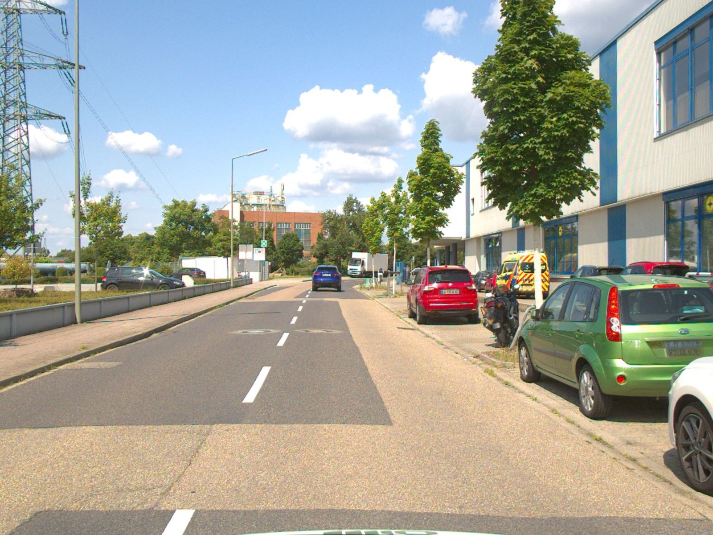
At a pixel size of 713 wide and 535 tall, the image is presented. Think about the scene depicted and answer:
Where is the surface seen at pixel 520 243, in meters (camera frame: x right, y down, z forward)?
(10.64, -1.49, 47.06)

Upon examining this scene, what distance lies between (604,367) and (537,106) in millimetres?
5561

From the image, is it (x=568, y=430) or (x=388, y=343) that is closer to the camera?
(x=568, y=430)

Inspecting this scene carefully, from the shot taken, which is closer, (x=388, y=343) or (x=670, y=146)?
(x=388, y=343)

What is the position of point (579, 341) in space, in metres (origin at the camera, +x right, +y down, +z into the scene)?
(2.53, 0.80, 8.23)

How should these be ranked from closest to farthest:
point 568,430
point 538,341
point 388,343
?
point 568,430 < point 538,341 < point 388,343

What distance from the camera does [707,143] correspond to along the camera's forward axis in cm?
2274

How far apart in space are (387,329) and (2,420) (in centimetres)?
1336

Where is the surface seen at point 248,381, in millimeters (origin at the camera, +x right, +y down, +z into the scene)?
(-1485, 1501, 9906)

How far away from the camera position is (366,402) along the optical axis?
844 centimetres

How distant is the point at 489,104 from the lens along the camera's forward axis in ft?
42.5

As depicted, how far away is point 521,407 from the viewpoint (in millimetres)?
8548

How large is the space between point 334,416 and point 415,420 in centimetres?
84

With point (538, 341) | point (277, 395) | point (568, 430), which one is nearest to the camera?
point (568, 430)

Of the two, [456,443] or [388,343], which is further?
[388,343]

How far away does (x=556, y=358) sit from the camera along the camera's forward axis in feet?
29.3

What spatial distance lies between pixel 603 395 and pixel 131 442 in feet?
15.6

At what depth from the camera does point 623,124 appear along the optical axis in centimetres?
2936

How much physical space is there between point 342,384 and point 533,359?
265 cm

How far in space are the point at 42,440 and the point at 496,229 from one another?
47.8m

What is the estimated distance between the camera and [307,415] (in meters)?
7.65

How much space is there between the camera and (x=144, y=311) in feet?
81.7

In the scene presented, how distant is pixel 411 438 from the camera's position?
6606 mm
